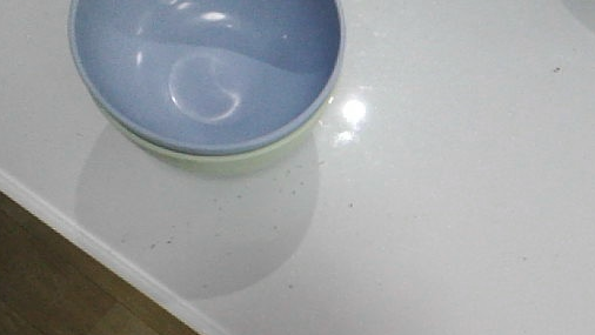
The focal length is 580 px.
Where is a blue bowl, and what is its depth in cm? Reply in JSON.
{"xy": [208, 68], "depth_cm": 35.4}
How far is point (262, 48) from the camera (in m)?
0.350
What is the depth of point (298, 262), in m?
0.330
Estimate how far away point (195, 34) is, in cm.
35.0
